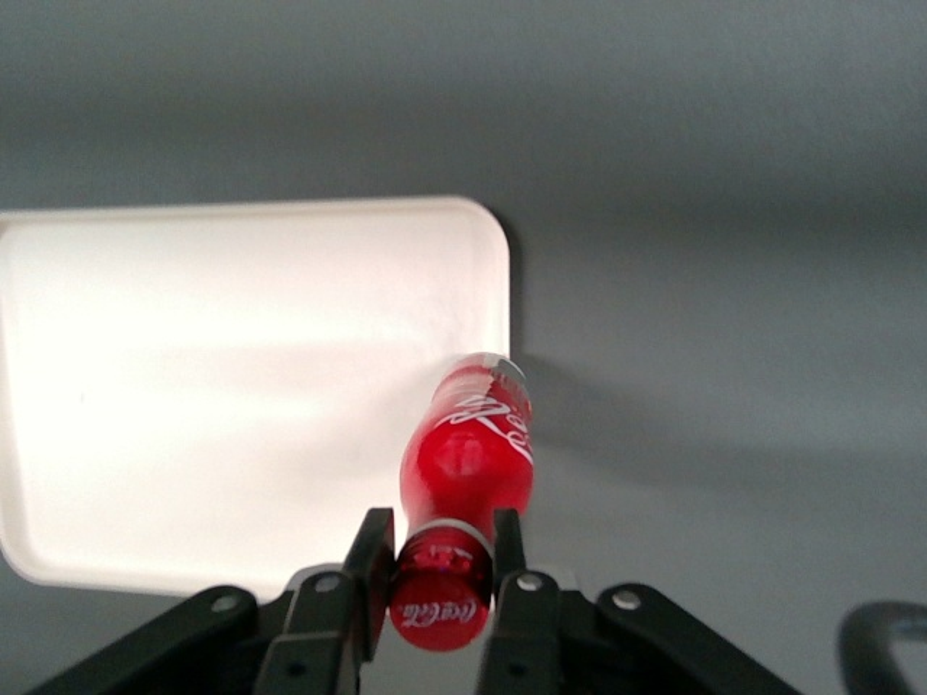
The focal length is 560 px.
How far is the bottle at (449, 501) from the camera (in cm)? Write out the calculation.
True span ≈ 4.2 cm
Edge pixels: (400, 498), (526, 506)
Span in the image = √((526 - 400)² + (506 - 498)²) = 126 px
Depth = focal length × true span / span in the image = 560 × 4.2 / 126 = 18.7 cm
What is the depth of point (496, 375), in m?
0.262
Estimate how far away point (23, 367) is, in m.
0.398
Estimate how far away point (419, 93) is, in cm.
33.6
